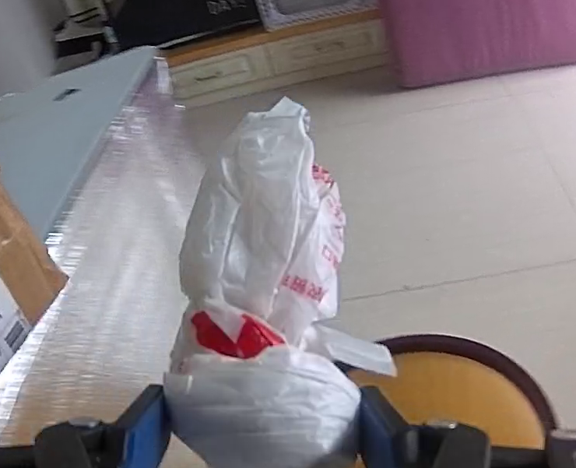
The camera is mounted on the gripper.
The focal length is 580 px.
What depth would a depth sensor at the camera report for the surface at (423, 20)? 180.8cm.
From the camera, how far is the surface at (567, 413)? 94.9cm.
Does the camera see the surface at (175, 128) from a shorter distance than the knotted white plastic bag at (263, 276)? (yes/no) No.
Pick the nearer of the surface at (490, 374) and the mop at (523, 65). No mop in view, so I can't say.
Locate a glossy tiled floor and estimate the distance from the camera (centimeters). (567, 198), 137.4cm
